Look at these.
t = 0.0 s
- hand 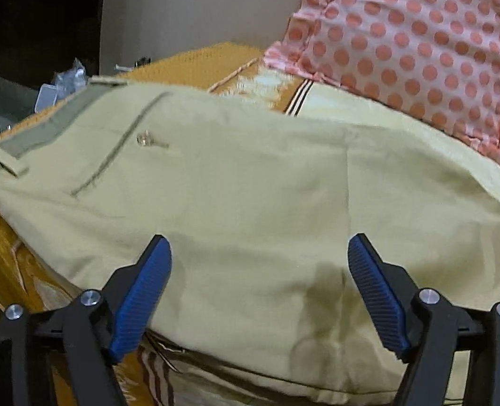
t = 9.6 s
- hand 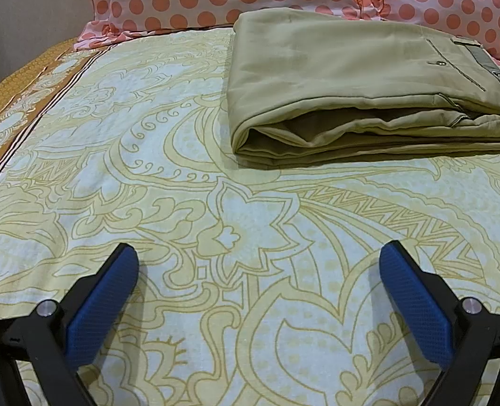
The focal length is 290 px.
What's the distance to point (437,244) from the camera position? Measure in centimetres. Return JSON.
{"answer_cm": 11.7}
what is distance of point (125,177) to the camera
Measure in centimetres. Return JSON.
{"answer_cm": 15.4}
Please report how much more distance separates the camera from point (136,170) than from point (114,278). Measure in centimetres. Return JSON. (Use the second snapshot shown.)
{"answer_cm": 6.6}
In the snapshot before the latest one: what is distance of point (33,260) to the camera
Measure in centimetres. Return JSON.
{"answer_cm": 12.0}
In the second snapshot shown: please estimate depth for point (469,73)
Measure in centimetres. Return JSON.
{"answer_cm": 21.6}
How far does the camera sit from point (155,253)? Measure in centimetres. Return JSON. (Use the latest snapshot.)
{"answer_cm": 12.2}
